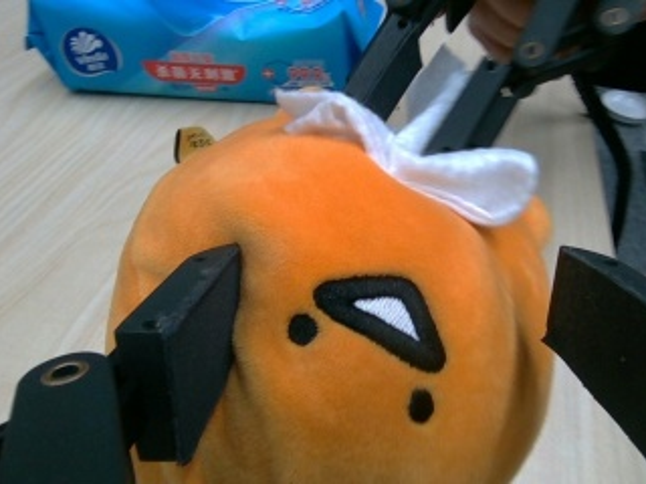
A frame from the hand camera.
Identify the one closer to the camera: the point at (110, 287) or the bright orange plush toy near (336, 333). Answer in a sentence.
The bright orange plush toy near (336, 333) is closest.

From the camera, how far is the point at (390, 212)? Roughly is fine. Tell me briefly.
Roughly 10cm from the viewpoint.

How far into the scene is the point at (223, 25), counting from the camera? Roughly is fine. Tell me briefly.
Around 25cm.

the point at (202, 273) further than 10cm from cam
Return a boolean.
false

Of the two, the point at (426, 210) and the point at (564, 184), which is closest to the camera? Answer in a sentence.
The point at (426, 210) is closer.

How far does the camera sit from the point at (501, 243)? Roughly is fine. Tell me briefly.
11cm, roughly.

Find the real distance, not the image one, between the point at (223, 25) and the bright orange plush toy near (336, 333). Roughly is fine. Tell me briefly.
Roughly 22cm.

